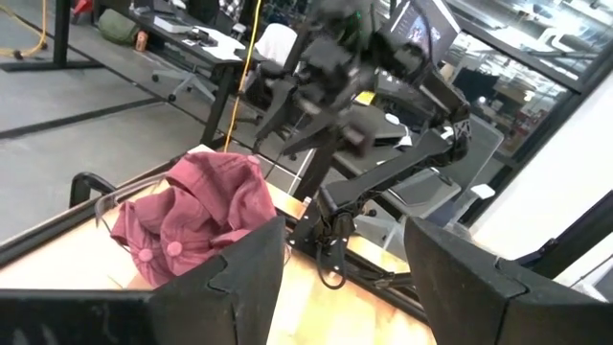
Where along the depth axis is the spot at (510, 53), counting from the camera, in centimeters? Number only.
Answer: 326.1
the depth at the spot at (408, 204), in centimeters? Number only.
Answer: 101.1
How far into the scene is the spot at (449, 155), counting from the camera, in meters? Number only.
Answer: 0.630
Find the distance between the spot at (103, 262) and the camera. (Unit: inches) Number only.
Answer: 18.6
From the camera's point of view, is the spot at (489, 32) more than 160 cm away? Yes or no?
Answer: Yes.
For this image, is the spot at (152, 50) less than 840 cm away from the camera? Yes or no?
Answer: Yes.
